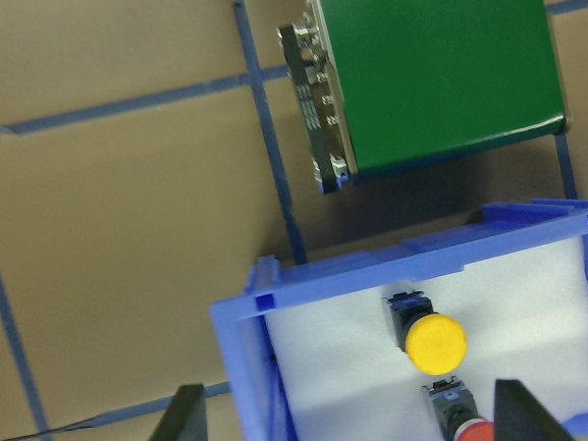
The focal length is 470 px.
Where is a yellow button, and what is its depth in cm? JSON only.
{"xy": [435, 341], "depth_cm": 29.5}
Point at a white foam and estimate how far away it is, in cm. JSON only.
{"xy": [521, 304], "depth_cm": 37.9}
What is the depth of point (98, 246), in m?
0.378
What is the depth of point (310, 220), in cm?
38.9
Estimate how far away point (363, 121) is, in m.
0.315
